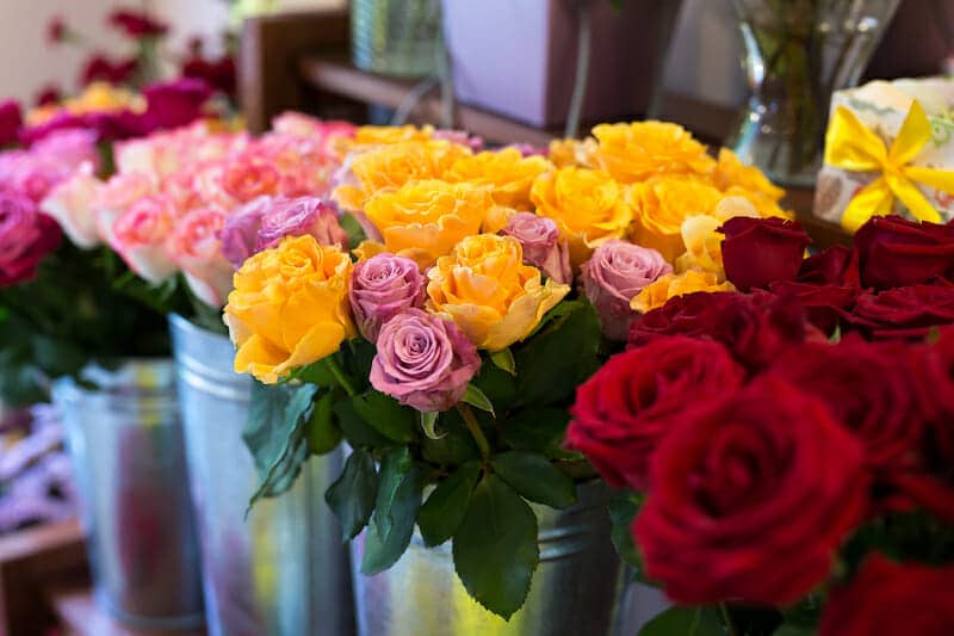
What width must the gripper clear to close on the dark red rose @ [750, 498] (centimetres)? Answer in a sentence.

It measures about 8.6 cm.

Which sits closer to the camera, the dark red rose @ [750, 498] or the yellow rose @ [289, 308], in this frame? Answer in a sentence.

That would be the dark red rose.

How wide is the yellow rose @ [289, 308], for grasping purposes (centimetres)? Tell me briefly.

Looks like 6.7 cm.

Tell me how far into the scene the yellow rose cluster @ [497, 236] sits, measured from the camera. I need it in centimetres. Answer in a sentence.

I'd say 90.2 cm.

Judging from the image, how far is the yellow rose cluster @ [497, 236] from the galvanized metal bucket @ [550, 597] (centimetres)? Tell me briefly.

~22.6 cm

